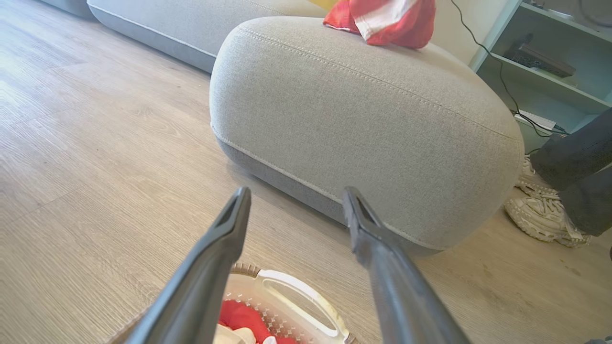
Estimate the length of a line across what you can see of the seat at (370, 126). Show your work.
Real size ≈ 53.5 cm
Opposite edges: (215, 62), (513, 186)
Size in the image = √((513 − 215)² + (186 − 62)²) = 323 px
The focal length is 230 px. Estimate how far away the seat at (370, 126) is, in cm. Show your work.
Depth = focal length × real size / size in the image = 230 × 53.5 / 323 = 38.1 cm
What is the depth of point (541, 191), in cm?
87.9
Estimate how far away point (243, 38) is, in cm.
39.7
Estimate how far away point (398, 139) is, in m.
0.35
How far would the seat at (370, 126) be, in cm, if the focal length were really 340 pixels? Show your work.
Depth = focal length × real size / size in the image = 340 × 53.5 / 323 = 56.3 cm
